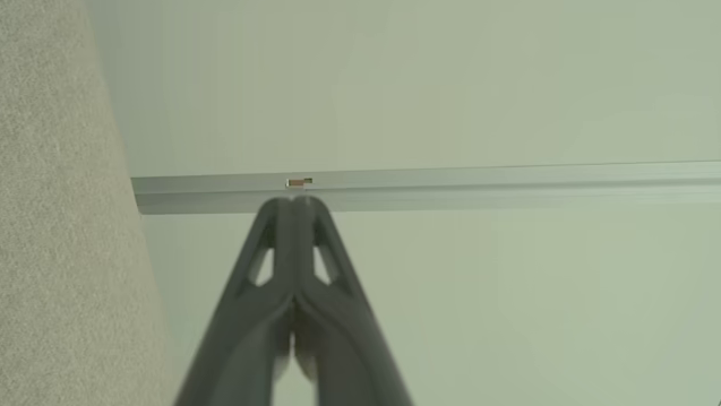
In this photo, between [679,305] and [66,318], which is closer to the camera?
[66,318]

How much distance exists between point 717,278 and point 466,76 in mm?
555

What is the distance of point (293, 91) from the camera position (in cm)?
70.7

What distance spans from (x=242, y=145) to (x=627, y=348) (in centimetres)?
74.7

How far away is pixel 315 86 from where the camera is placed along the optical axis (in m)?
0.71

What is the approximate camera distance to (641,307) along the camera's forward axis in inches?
38.05

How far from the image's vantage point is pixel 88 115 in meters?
0.34

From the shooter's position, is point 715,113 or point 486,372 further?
point 486,372

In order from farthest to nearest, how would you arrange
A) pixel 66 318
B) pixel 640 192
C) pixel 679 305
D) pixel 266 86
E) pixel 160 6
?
pixel 679 305, pixel 640 192, pixel 266 86, pixel 160 6, pixel 66 318

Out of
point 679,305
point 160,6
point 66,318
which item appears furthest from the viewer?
point 679,305

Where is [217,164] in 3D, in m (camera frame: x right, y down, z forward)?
(-0.198, -0.055, 0.754)

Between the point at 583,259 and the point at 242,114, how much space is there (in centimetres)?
56.1

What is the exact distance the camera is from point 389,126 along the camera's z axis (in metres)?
0.75

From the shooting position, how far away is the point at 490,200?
0.81 meters

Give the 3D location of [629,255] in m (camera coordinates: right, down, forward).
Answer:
(0.402, 0.077, 0.902)

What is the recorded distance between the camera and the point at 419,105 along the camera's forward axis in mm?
731

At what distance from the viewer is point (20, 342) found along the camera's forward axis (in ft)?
0.81

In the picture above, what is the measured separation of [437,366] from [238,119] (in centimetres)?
58.2

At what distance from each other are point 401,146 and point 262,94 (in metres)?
0.20

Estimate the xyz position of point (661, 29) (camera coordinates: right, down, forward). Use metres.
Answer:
(0.346, -0.202, 0.684)

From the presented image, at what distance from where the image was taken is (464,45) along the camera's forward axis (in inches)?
27.04

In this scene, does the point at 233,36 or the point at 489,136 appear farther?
the point at 489,136

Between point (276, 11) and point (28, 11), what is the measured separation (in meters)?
0.41
